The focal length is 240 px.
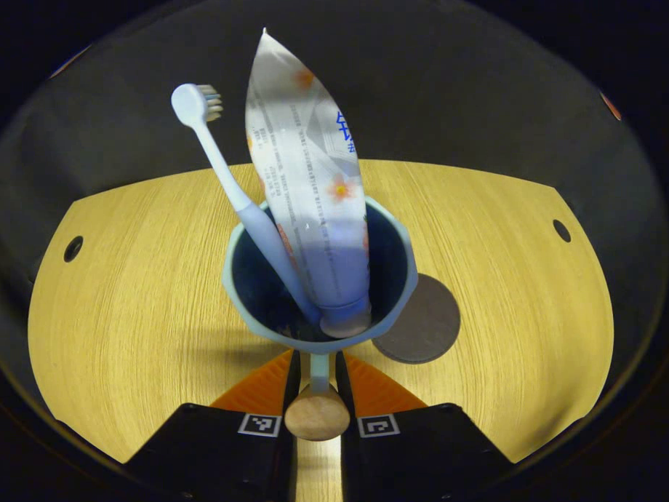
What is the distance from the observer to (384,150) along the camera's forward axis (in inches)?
12.15

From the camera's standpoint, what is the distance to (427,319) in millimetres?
221

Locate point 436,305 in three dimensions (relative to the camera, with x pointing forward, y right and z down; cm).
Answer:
(22.9, 11.2, 6.6)

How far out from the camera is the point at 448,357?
20.4 centimetres

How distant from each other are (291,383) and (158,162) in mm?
384

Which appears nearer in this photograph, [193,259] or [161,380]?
[161,380]

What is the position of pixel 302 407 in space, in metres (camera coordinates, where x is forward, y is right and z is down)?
(0.070, -0.011, 0.068)

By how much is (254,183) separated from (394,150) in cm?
21.6

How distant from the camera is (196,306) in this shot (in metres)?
0.222

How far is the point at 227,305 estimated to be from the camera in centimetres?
22.7

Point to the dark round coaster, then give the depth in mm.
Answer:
[425,331], 213 mm

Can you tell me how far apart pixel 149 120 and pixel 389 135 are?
1.086 feet

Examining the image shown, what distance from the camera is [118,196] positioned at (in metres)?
0.309

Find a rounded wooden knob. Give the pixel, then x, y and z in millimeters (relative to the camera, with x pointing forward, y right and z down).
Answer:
(316, 417), at (65, -5, 69)

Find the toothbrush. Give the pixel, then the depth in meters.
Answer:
[233,192], 0.088 meters

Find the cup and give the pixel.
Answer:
[393,270]

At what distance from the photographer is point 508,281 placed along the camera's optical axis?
0.255 meters

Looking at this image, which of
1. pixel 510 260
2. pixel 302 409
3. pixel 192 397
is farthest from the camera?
pixel 510 260

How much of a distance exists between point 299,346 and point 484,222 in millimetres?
341

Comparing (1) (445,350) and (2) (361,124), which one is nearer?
(1) (445,350)

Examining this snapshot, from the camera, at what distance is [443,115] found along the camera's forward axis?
0.236m
